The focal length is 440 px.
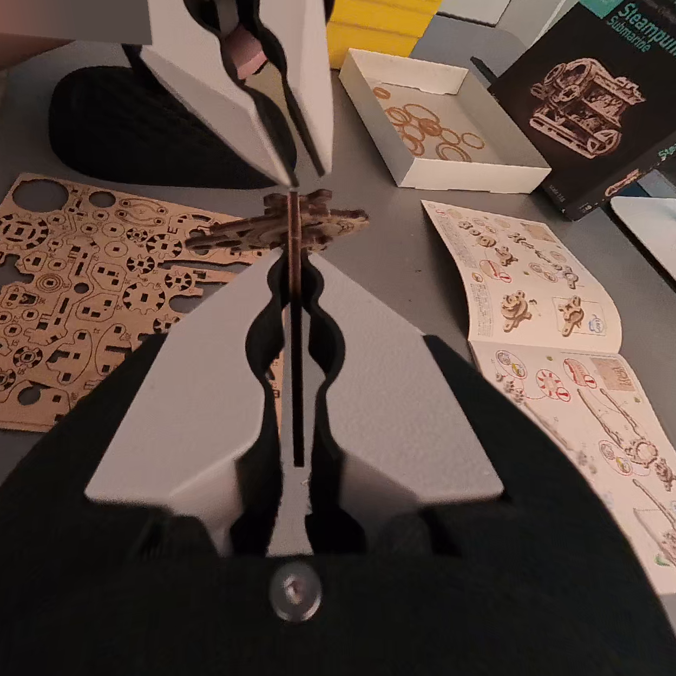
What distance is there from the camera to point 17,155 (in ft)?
0.873

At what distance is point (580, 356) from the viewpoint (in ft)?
1.156

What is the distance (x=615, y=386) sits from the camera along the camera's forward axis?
0.350 m

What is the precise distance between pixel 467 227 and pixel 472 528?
0.356 m

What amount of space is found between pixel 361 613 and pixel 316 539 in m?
0.181

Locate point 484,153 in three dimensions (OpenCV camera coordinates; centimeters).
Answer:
(16.0, -20.8, 47.8)

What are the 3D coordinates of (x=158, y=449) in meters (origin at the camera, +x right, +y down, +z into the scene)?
(-0.029, 0.018, 0.071)

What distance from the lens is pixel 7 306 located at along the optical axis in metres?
0.216

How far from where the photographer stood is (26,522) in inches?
2.40

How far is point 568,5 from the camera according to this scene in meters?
2.832

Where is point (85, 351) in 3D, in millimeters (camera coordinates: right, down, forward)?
(-133, 6, 220)

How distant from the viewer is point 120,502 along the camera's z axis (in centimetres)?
6.5

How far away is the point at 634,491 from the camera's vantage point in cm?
30.6

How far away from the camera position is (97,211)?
0.265m

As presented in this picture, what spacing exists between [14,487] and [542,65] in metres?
0.576
